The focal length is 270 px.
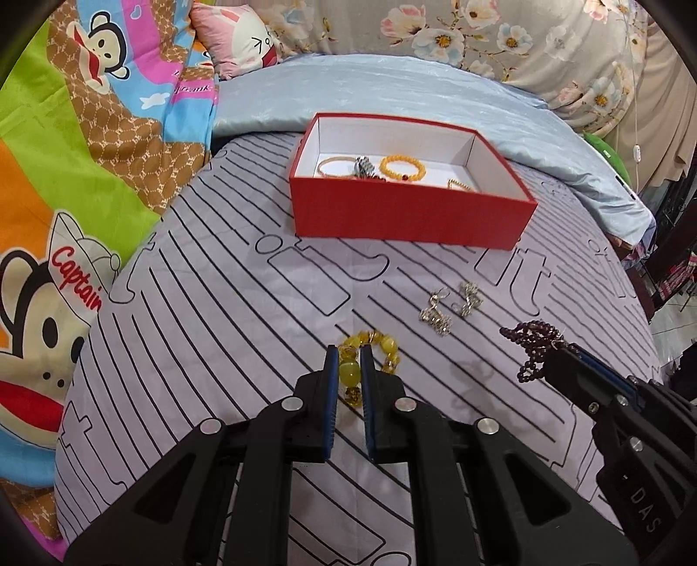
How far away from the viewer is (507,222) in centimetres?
22.0

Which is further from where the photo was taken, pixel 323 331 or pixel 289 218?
pixel 289 218

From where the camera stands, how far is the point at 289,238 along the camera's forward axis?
0.809ft

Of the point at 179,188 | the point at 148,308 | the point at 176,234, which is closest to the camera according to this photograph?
the point at 148,308

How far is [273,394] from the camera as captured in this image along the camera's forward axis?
16.4cm

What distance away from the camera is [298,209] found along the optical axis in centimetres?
22.2

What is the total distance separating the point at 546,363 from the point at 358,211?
18.0 cm

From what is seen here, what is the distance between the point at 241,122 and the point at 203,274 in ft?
1.010

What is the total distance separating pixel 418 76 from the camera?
690mm

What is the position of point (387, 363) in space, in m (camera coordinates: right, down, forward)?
(0.026, 0.054, 0.172)

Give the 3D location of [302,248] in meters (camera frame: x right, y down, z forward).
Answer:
(-0.042, -0.031, 0.240)

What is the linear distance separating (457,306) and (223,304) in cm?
19.2

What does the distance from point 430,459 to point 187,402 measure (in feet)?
0.562

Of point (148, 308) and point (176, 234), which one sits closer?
point (148, 308)

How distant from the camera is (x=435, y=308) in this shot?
20.7 centimetres

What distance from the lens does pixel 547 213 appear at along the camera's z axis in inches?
12.06

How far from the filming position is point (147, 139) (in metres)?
0.287
